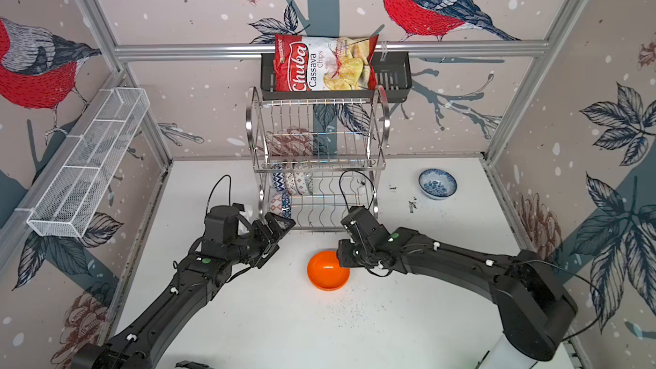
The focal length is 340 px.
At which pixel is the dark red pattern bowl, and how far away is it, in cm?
(290, 178), 100.5 cm
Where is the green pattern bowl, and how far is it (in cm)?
(310, 180), 111.3 cm
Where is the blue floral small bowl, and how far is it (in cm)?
(435, 183), 114.6 cm
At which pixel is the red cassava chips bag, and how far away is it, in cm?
(321, 63), 90.3 cm
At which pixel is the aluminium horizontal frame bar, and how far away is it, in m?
(121, 47), 0.959 m
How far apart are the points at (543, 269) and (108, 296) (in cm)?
101.3
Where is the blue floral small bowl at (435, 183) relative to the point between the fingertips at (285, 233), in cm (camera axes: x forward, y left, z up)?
31.0, -48.2, 12.7
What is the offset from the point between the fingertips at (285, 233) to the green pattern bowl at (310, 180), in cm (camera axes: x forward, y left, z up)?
27.7, -6.0, 13.4
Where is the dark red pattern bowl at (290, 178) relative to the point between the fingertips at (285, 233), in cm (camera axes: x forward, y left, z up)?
16.9, -0.3, 13.9
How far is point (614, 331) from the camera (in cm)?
77.4
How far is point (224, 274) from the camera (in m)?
0.627
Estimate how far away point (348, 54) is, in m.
0.886
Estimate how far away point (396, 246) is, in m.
0.636
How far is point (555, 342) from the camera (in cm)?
45.5
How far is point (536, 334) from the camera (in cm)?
45.2
